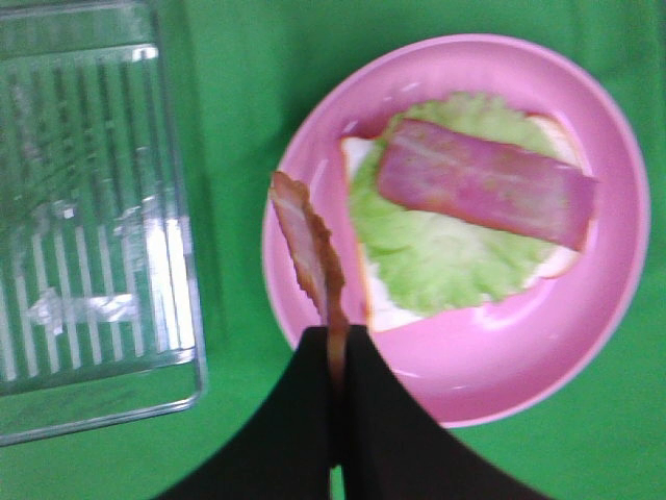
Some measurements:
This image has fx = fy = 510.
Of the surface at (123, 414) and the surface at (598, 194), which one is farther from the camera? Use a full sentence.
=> Of the surface at (598, 194) and the surface at (123, 414), the one farther from the camera is the surface at (598, 194).
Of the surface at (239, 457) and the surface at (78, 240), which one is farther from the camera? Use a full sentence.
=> Of the surface at (78, 240) and the surface at (239, 457), the one farther from the camera is the surface at (78, 240).
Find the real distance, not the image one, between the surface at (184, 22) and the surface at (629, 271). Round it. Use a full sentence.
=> The actual distance between the surface at (184, 22) and the surface at (629, 271) is close to 28cm.
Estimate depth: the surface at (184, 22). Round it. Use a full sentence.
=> The z-distance from the camera to the surface at (184, 22) is 27cm.
